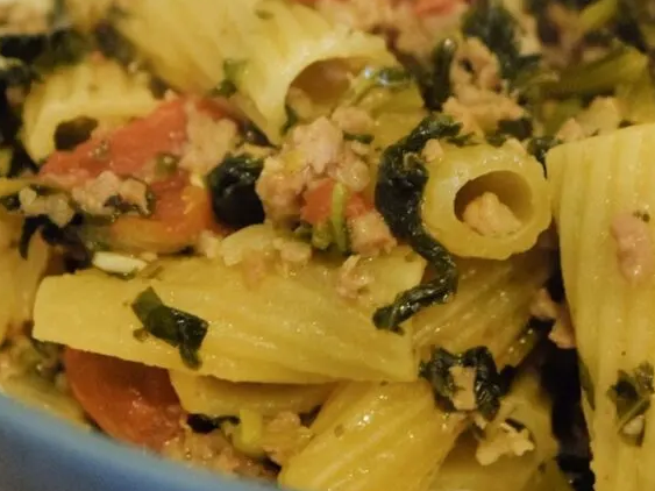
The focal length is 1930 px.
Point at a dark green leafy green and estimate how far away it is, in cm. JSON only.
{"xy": [410, 221], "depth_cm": 22.0}
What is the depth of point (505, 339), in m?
0.223
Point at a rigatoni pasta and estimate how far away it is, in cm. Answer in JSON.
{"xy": [652, 300], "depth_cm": 21.3}
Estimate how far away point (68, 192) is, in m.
0.234
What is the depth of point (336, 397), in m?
0.219
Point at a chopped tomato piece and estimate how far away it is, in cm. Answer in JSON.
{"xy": [150, 168], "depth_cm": 24.0}
